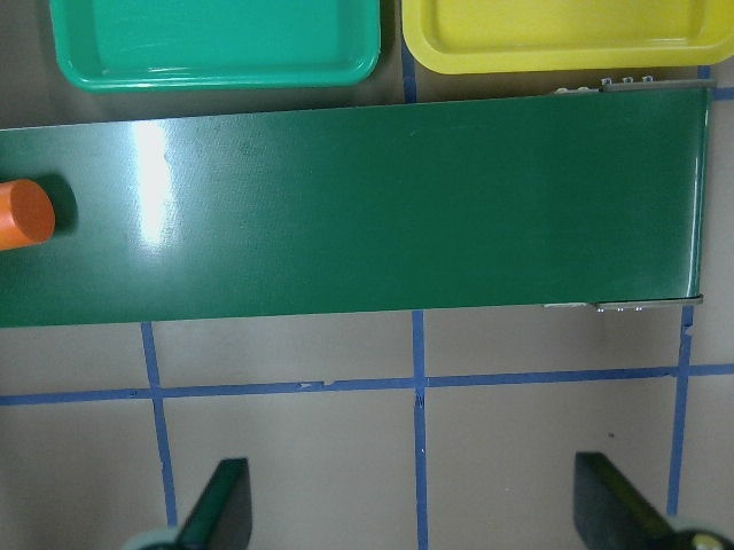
Q1. how far is the hand from the orange cylinder at the finger tips
A1. 342 millimeters

